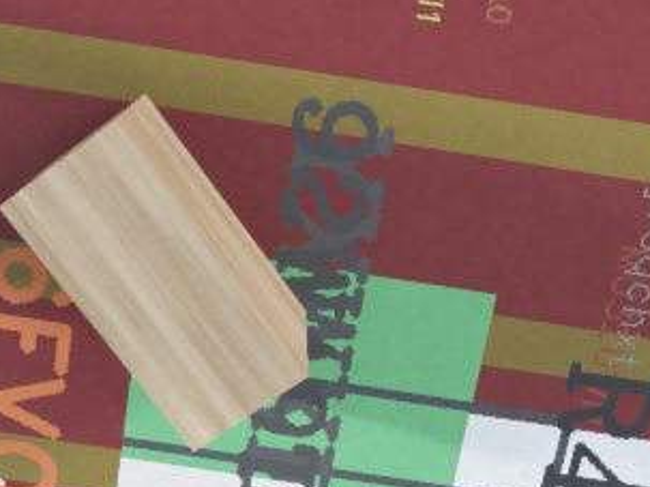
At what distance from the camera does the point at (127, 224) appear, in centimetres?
Close to 20.6 centimetres.
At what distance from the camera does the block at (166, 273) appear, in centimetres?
Close to 20.9 centimetres.
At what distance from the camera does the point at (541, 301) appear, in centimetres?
Close to 25.6 centimetres.
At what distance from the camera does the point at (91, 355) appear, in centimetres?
Close to 25.7 centimetres.
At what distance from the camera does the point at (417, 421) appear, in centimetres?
Close to 26.3 centimetres.
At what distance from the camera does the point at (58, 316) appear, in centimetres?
Close to 25.4 centimetres.
